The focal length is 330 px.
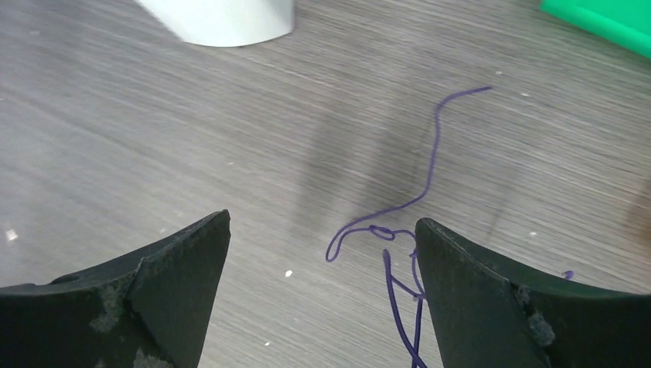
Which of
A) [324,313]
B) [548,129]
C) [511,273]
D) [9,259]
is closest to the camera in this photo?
[511,273]

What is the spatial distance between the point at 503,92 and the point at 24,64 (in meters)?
0.395

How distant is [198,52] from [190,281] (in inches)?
8.26

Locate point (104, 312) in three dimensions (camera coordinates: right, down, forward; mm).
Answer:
(-45, 26, 66)

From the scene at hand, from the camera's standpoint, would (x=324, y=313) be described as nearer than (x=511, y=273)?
No

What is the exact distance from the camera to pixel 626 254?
0.206 metres

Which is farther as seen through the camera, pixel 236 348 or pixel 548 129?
pixel 236 348

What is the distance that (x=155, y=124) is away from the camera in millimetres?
270

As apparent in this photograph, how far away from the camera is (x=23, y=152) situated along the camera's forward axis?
302 mm

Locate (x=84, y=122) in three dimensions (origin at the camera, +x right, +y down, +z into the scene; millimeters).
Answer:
(-211, -55, 285)

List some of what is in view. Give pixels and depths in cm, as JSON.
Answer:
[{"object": "tabletop", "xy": [153, 138], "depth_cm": 27.2}]

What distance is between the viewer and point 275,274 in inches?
10.15

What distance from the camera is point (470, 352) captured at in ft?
0.303

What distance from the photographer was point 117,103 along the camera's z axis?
27.7cm

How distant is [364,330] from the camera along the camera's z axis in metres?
0.246

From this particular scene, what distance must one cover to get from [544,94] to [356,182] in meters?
0.133

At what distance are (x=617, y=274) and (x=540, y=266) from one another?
0.044m

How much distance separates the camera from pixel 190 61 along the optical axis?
0.260 meters
